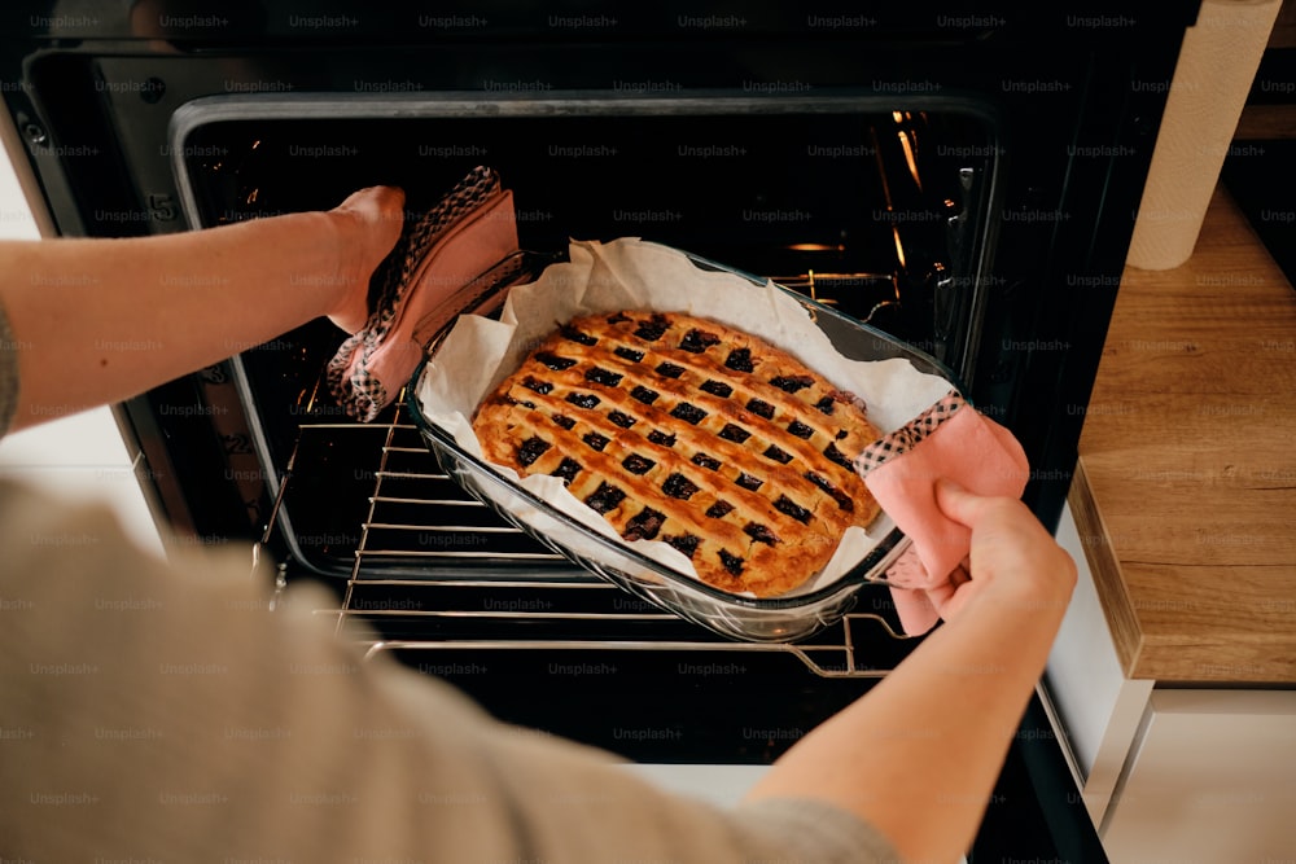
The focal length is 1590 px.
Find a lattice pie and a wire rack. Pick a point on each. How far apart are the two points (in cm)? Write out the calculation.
Lattice pie: at (691, 441), depth: about 97.9 cm
Wire rack: at (515, 577), depth: about 99.8 cm
Difference in the image plane: about 13.9 cm
Depth difference = 99.8 - 97.9 = 1.9 cm
Straight-line distance = sqrt(difference in the image plane^2 + depth difference^2) = sqrt(13.9^2 + 1.9^2) = 14.0 cm
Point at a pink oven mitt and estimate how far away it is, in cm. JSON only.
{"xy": [423, 289], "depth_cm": 93.9}
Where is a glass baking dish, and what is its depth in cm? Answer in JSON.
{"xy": [639, 564], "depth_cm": 88.7}
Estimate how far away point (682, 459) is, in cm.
97.0
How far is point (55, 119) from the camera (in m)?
0.833
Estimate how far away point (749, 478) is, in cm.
96.2
